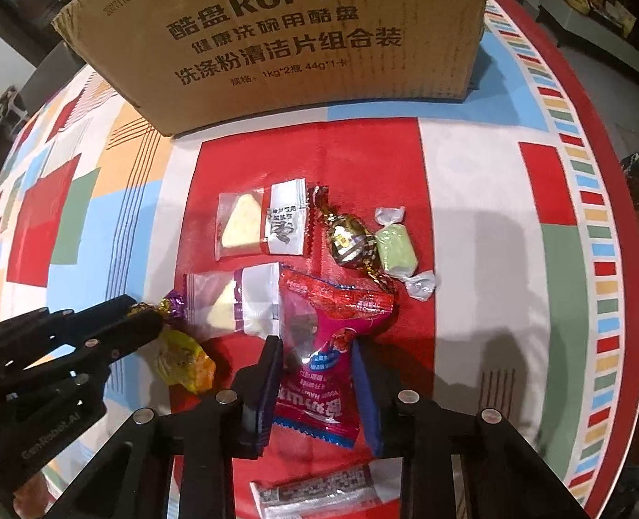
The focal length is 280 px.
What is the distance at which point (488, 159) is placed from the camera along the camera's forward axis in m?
0.147

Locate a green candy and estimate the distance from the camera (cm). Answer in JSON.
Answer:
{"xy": [397, 249], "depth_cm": 13.5}

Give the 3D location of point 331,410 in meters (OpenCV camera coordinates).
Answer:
(0.005, 0.065, 0.111)

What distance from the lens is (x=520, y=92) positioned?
15.2cm

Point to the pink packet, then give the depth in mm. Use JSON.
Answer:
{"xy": [322, 364], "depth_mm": 110}

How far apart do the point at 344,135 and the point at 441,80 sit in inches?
2.94

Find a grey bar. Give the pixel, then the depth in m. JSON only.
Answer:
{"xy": [317, 493], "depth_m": 0.109}

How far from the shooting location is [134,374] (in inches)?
6.33

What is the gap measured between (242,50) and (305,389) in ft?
0.583

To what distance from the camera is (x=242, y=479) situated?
0.131 metres

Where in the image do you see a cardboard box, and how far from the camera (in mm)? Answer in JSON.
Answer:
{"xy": [294, 34], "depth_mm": 115}

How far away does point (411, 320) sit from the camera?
0.448 ft

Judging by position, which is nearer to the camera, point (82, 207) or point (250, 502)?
point (250, 502)

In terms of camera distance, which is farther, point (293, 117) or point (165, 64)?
point (293, 117)

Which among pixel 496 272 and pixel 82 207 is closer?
pixel 496 272

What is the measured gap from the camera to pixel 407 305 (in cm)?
13.9

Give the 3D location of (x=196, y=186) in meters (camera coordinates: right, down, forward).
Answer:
(-0.087, -0.052, 0.184)

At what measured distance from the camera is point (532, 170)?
0.456 ft

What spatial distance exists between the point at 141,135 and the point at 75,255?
0.137 meters

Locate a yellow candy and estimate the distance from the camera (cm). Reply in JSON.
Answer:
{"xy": [184, 357], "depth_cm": 13.8}

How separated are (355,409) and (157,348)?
5.26 inches

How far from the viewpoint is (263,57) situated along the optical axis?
0.130m

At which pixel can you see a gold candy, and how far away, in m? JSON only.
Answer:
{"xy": [349, 240], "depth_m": 0.133}
